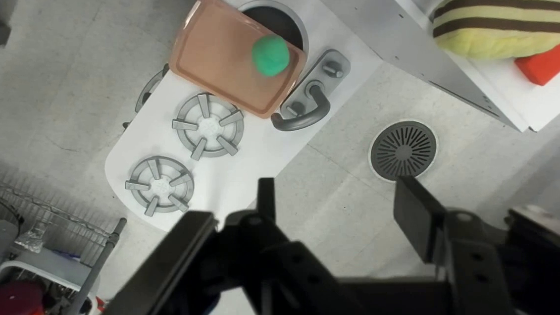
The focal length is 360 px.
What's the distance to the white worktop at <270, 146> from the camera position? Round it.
0.76 m
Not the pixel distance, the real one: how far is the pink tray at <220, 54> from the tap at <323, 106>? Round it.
0.23 m
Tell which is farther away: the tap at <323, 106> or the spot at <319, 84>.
the spot at <319, 84>
